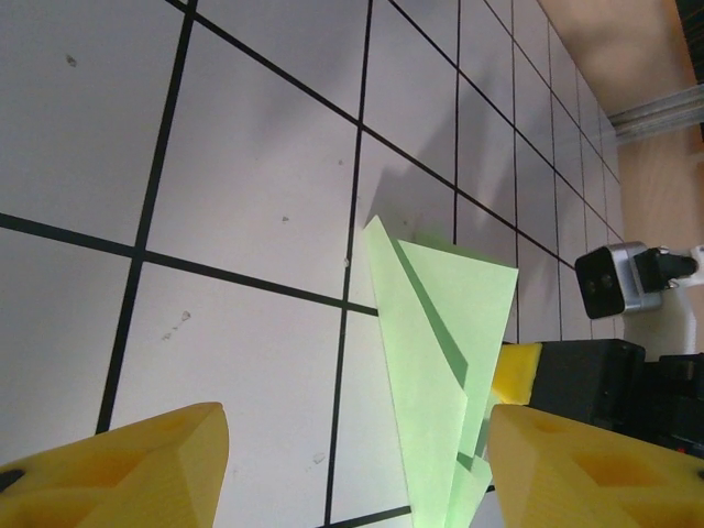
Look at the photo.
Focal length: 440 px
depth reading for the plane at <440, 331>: 8.1 inches.
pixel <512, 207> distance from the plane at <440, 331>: 8.3 inches.
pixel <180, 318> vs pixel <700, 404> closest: Pixel <180, 318>.
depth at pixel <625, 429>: 8.4 inches.
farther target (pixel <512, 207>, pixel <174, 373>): Pixel <512, 207>.
